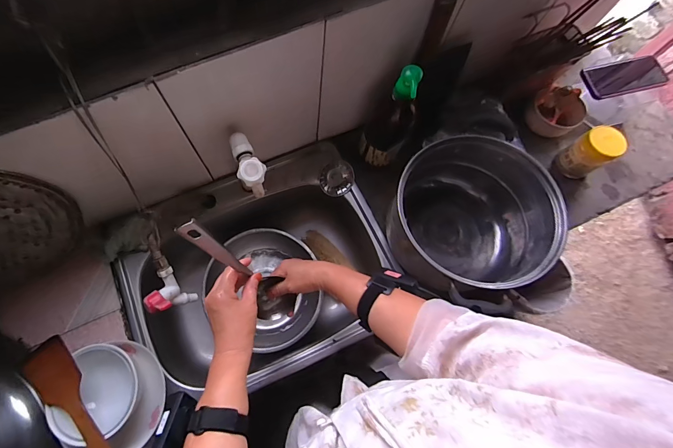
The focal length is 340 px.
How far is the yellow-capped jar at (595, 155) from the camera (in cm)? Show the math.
Opposite edges: (557, 170), (623, 133)
Real size ~ 16.4 cm
Size in the image = sqrt((623 - 557)**2 + (170 - 133)**2) = 76 px
Distance = focal length * real size / size in the image = 340 * 16.4 / 76 = 73.4 cm
